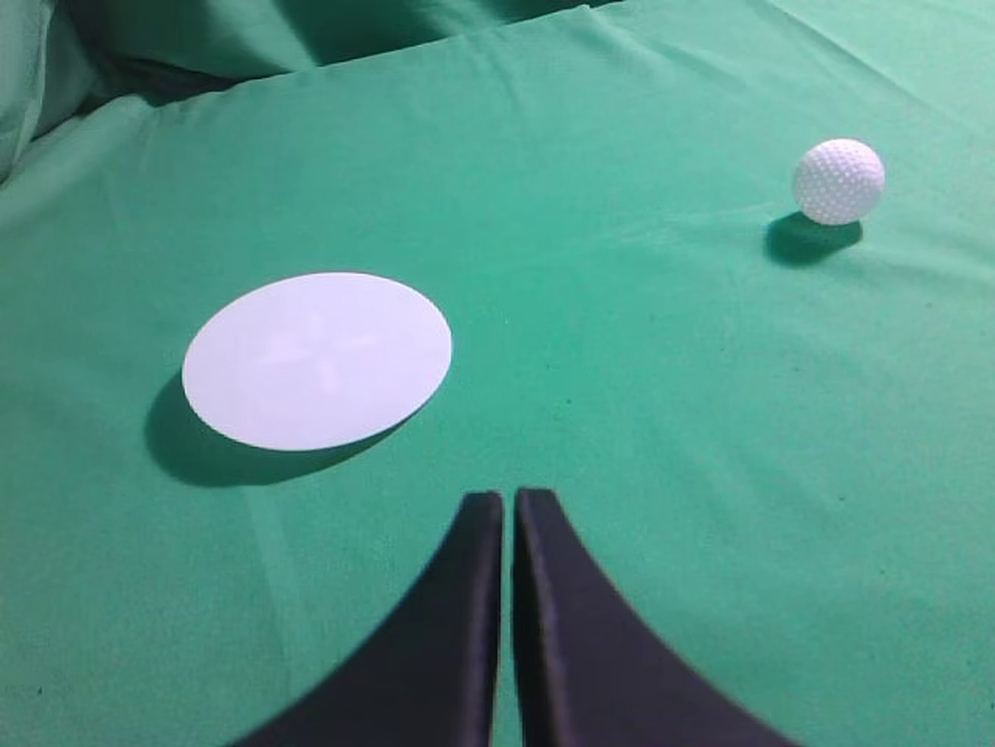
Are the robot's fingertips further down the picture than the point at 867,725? No.
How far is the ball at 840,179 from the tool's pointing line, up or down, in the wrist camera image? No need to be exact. Nudge it 2 cm up.
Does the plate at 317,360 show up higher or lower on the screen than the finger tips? The plate at 317,360 is higher in the photo.
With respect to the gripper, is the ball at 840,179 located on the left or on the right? Easy: right.
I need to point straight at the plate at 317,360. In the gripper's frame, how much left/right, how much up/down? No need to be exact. Move 9 cm left and 6 cm down.
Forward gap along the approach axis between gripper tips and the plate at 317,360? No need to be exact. Close to 22 cm.
